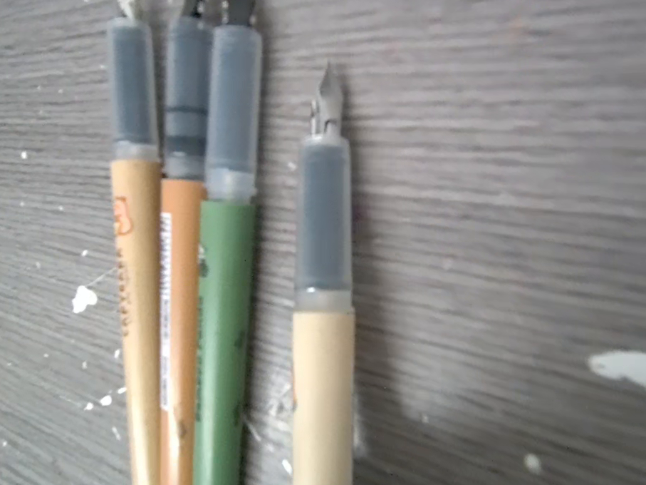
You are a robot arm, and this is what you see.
### Find out if the surface at [640, 308] is farther than 6 inches from the camera
Nope

### Find out if the surface at [577, 236] is farther than 2 inches from the camera
Yep

### Find out if the surface at [223, 294] is farther than 3 inches from the camera
Yep

### Find out if the surface at [387, 136] is farther than 2 inches from the camera
Yep

### Find out if the surface at [524, 150] is farther than 6 inches from the camera
Nope

### Find out if the surface at [372, 4] is farther than 8 inches from the camera
Nope

### Find the distance between the surface at [619, 67] and the camera. Measure in inches.
2.9 inches

